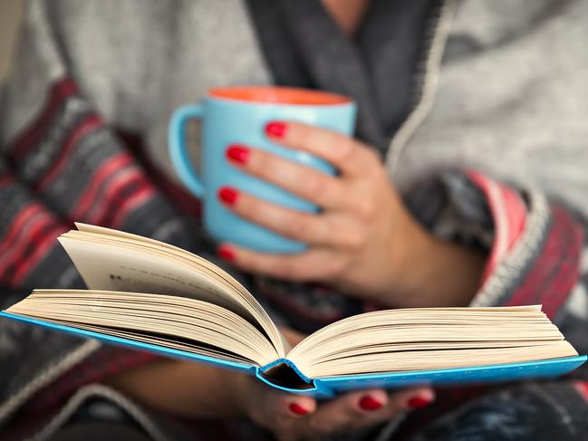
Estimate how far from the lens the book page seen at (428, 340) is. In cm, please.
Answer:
42.1 centimetres.
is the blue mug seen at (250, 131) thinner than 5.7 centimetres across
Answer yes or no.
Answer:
No.
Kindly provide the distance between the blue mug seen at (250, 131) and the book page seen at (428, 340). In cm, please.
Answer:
20.1 centimetres.
